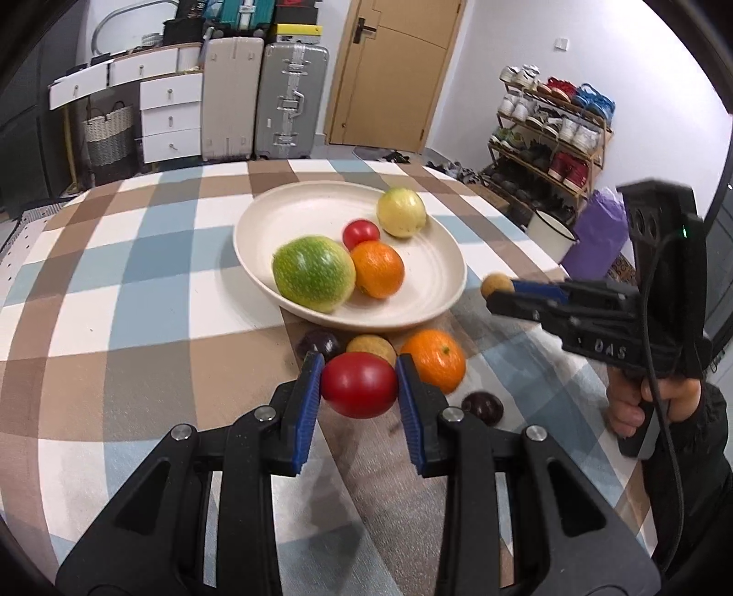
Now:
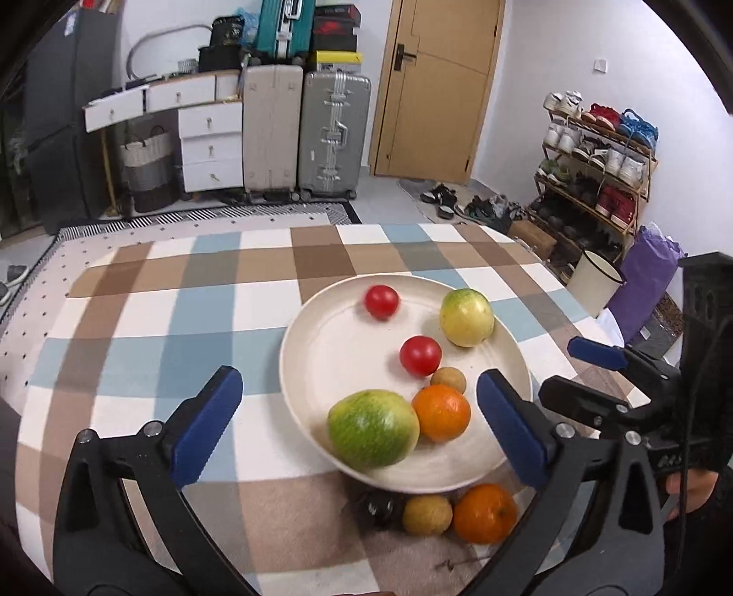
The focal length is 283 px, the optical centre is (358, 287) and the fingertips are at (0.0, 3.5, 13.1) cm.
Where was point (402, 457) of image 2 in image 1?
[341, 293]
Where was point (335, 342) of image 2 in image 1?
[283, 227]
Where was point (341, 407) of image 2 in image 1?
[284, 247]
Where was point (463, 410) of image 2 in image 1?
[397, 263]
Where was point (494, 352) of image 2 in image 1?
[430, 244]
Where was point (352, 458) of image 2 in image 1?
[293, 289]
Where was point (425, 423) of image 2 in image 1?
[361, 272]
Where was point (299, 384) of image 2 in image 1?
[252, 256]
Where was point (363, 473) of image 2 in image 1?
[304, 306]
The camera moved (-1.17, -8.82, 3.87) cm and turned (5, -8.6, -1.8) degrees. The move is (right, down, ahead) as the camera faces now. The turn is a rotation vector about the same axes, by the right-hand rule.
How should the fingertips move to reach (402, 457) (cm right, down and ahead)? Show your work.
Match in image 1: (341, 293)
Lens distortion: too large to triangulate
Depth by eye ≈ 15.6 cm
Right of the camera ≈ 2.8 cm
Down from the camera ≈ 10.9 cm
From the fingertips = (right, down, depth) − fingertips = (2.8, 10.9, 15.6) − (0.0, 3.5, 13.1) = (2.8, 7.4, 2.5) cm
Between the fingers? no
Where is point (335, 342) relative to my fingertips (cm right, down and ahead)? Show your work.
Match in image 1: (283, 227)
Lens distortion: small
Without the rotation = (283, 227) rotated by (-5, 8.6, 1.8) degrees = (329, 252)
Disparity in y = 252 − 342 = -90 px
Pixels from centre = 252 − 287 = -35 px
Depth = (focal length × move down − pixels from centre × move ahead) / disparity = (283 × (-8.82) − (-35) × 3.87) / (-90) = (-2496.06 − (-135.45)) / (-90) = -2360.61 / (-90) = 26.2 cm
Right of the camera = (x − centre x) × depth / focal length = (335 − 358) × 26.2 / 283 = -2.1 cm
Down from the camera = (y − centre y) × depth / focal length = (342 − 287) × 26.2 / 283 = 5.1 cm
From the fingertips = (right, down, depth) − fingertips = (-2.1, 5.1, 26.2) − (0.0, 3.5, 13.1) = (-2.1, 1.6, 13.1) cm
Between the fingers? no
